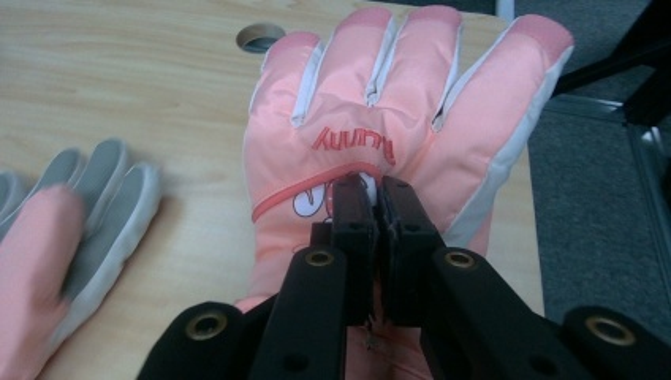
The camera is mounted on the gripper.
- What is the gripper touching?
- Apparently a pink glove
- what depth is the pink glove at (396, 127) at
Give it in m. Tell me briefly.
- Roughly 0.134 m from the viewpoint.
- Depth-wise, pixel (284, 57) or pixel (616, 146): which comes first? Answer in a sentence.
- Pixel (284, 57) is closest.
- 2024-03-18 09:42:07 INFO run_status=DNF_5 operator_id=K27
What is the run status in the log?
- The run status is DNF_5.
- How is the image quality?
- The image is slightly soft and grainy, with fairly even indoor lighting.
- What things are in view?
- Two pink gloves with grey and white parts, a light wood table with a round hole, a black gripper and a dark carpeted floor are in view.
